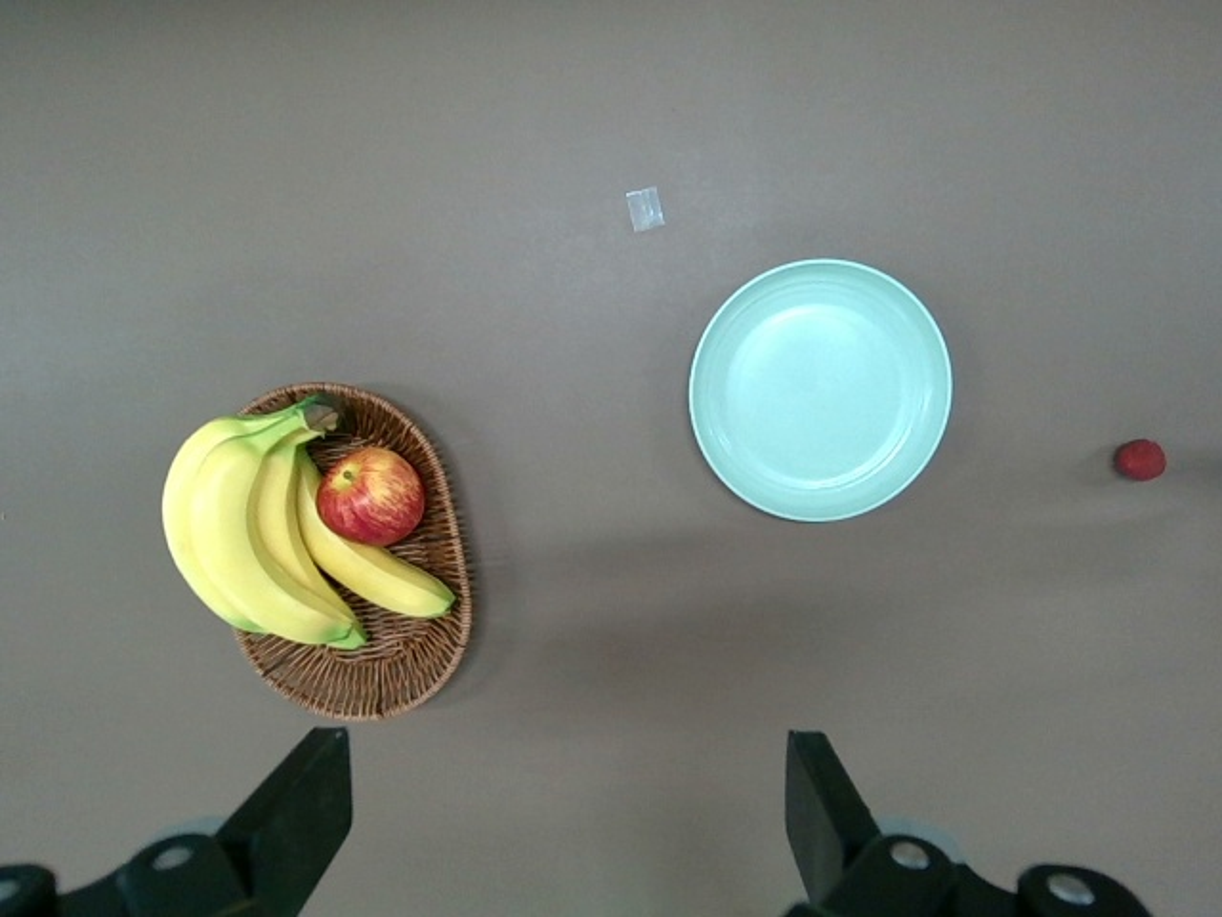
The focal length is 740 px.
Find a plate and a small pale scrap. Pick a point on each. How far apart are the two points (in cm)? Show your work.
Plate: pixel (823, 390), depth ≈ 57.4 cm
Small pale scrap: pixel (646, 209), depth ≈ 56.7 cm
Gap in the image plane ≈ 19.6 cm
Depth gap = 57.4 − 56.7 = 0.7 cm
Total distance = √(gap in the image plane² + depth gap²) = √(19.6² + 0.7²) = 19.6 cm
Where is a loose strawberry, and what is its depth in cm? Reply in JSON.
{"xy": [1140, 459], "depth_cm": 55.4}
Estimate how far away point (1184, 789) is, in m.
0.606
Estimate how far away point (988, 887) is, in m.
0.106
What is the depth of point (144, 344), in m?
0.603
